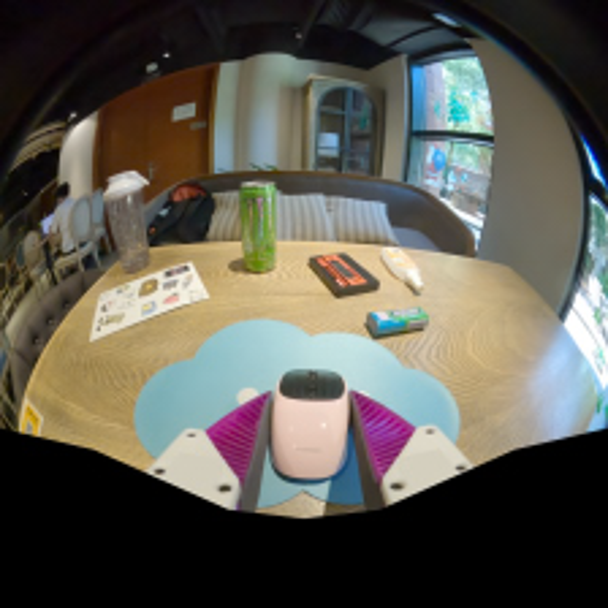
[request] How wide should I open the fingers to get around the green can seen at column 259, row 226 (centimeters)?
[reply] ~5.4cm
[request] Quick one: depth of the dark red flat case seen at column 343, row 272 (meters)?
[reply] ~0.391m
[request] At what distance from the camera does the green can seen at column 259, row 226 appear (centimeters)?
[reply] ~36.3cm
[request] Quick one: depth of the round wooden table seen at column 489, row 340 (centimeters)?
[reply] ~27.7cm
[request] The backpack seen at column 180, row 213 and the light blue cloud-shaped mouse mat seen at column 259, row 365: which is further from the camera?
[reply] The backpack
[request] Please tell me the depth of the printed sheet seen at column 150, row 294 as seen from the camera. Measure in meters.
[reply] ~0.342m
